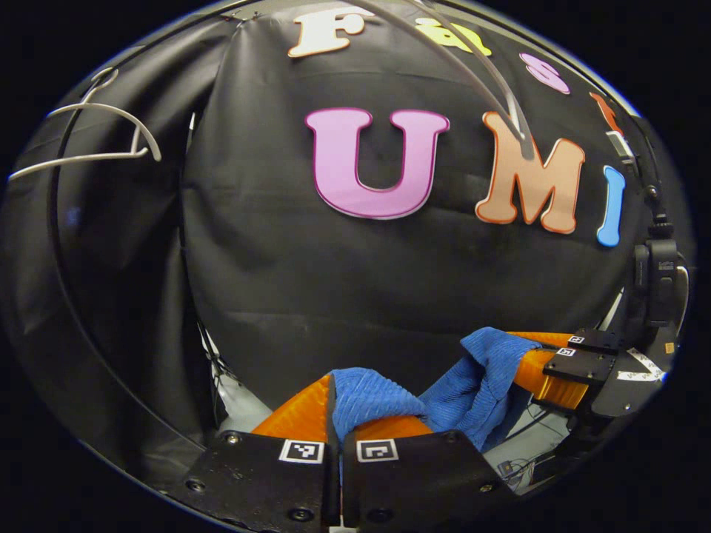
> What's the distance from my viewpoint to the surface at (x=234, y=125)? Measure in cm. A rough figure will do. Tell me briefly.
Measured from the camera, the surface at (x=234, y=125) is 44 centimetres away.
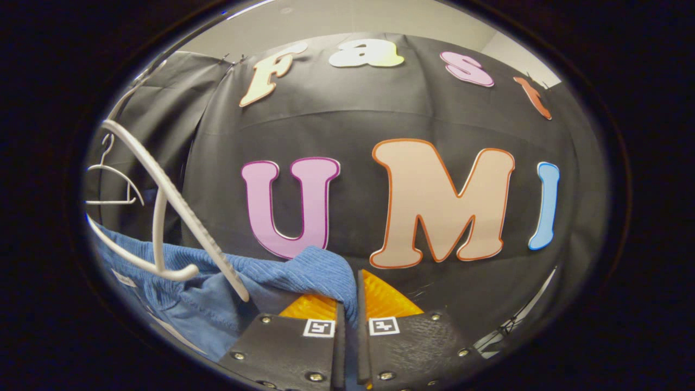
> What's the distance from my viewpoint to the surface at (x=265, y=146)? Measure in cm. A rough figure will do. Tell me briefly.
Measured from the camera, the surface at (x=265, y=146) is 43 centimetres away.
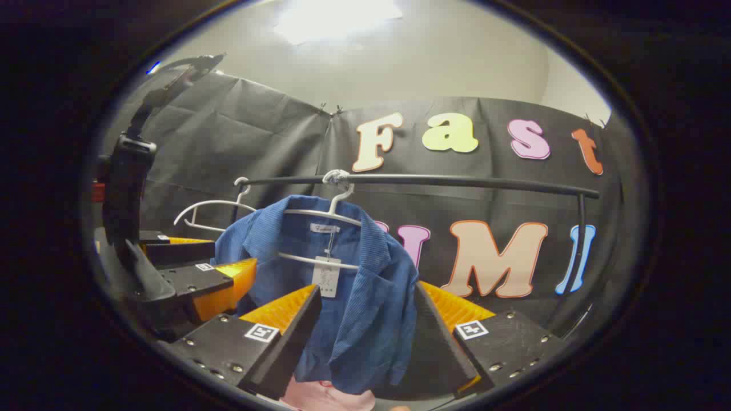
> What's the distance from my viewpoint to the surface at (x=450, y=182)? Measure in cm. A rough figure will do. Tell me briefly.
Measured from the camera, the surface at (x=450, y=182) is 27 centimetres away.
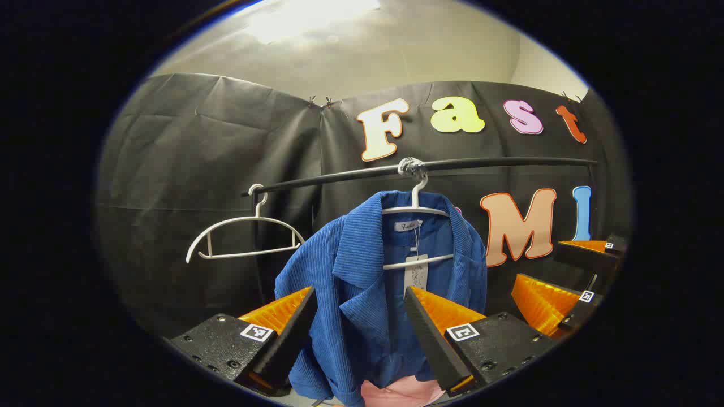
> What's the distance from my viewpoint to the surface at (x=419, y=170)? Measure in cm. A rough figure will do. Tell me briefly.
Measured from the camera, the surface at (x=419, y=170) is 27 centimetres away.
